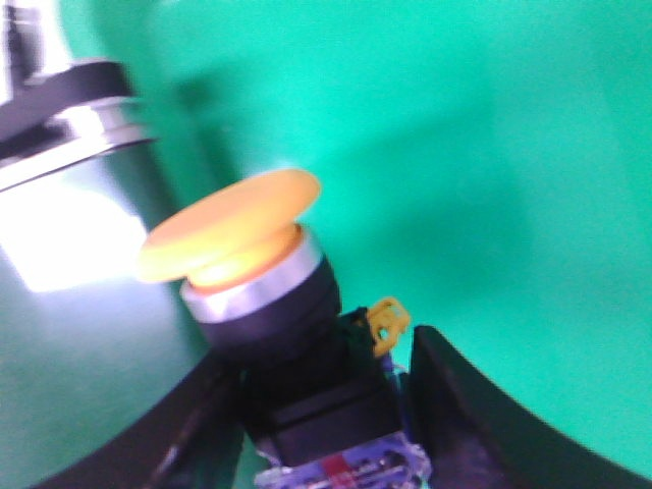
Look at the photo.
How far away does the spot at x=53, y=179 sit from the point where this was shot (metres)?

~0.152 m

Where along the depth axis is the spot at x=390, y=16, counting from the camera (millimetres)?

~206 mm

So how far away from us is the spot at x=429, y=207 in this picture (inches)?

~8.5 in

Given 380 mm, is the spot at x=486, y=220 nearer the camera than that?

Yes

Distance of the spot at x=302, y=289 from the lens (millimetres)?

~97 mm

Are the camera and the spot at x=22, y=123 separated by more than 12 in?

No

